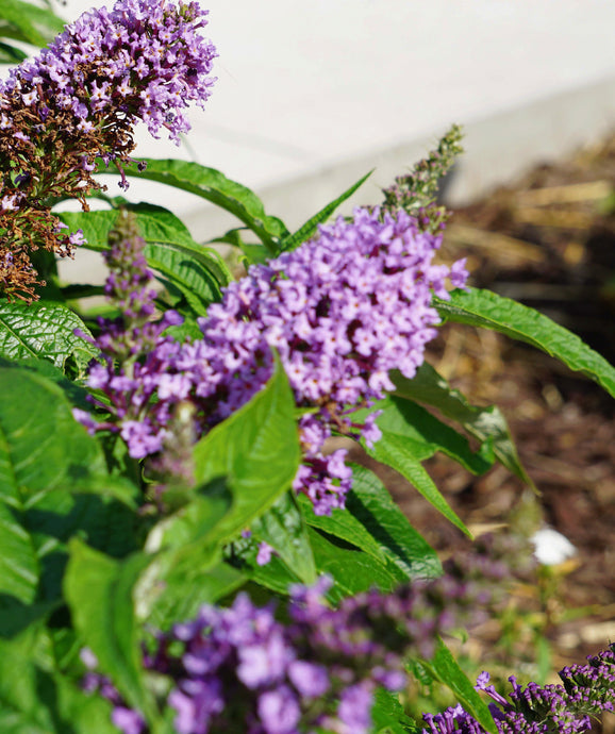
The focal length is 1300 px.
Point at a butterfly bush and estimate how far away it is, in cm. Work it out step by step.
Pixel: (311, 333)
Opposite edges: (90, 426), (461, 266)
Size in pixels = √((461 − 90)² + (426 − 266)²) = 404 px
Real size ≈ 10.4 cm
Distance from the camera = focal length × real size / size in pixels = 1300 × 10.4 / 404 = 33.5 cm
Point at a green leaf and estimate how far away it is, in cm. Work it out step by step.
Pixel: (214, 193)
Opposite edges: (101, 167), (286, 231)
Size in pixels = √((286 − 101)² + (231 − 167)²) = 196 px
Real size ≈ 6.7 cm
Distance from the camera = focal length × real size / size in pixels = 1300 × 6.7 / 196 = 44.4 cm
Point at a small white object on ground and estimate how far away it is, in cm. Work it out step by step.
Pixel: (551, 547)
Opposite edges: (531, 537), (571, 556)
Size in pixels = √((571 − 531)² + (556 − 537)²) = 44 px
Real size ≈ 2.5 cm
Distance from the camera = focal length × real size / size in pixels = 1300 × 2.5 / 44 = 73.9 cm
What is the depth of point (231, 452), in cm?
32.0
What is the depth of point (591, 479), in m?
0.80
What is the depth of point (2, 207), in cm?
38.4
